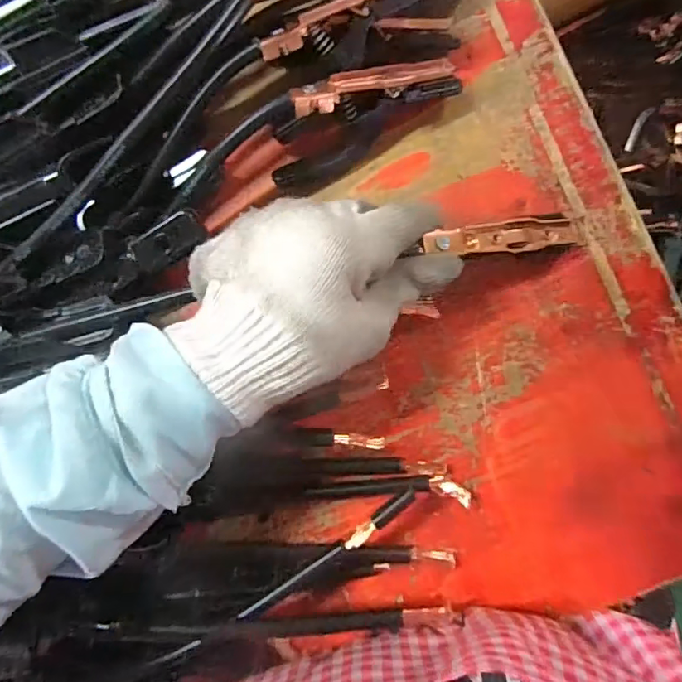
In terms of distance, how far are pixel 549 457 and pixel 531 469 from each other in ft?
0.041

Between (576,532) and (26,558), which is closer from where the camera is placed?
(26,558)

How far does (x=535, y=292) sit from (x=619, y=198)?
0.074 m

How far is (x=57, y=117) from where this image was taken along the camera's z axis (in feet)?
0.833

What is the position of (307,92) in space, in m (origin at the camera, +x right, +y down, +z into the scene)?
(-0.018, -0.133, 0.258)

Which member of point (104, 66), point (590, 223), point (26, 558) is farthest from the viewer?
point (590, 223)

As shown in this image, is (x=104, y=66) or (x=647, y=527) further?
(x=647, y=527)

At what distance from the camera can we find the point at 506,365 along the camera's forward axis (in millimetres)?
306

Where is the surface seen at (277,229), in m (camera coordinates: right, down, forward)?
(-0.027, -0.049, 0.217)

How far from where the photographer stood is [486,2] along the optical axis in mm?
288

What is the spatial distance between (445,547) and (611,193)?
22.6 centimetres

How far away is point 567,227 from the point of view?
0.281m

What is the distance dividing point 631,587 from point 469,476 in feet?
0.345

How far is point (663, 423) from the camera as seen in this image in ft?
0.989

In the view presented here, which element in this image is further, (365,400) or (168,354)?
(365,400)

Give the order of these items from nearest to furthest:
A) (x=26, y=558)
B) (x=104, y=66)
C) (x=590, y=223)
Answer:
(x=26, y=558)
(x=104, y=66)
(x=590, y=223)

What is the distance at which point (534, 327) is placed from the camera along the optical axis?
30.3cm

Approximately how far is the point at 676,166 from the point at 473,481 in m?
0.429

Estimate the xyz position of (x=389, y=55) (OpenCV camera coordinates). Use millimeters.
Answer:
(28, -165, 275)

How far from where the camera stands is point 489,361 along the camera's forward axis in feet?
1.007

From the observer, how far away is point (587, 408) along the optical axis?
30.4cm

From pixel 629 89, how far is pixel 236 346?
1.780 feet

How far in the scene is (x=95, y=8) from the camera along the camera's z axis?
268 mm
